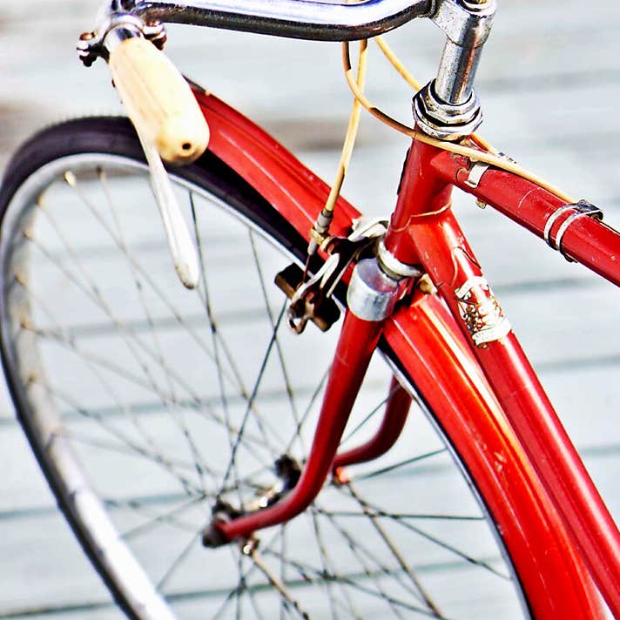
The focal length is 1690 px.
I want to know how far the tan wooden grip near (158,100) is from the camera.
0.94m.
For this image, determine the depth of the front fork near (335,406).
1.34m.
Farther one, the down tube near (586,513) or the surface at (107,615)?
The surface at (107,615).
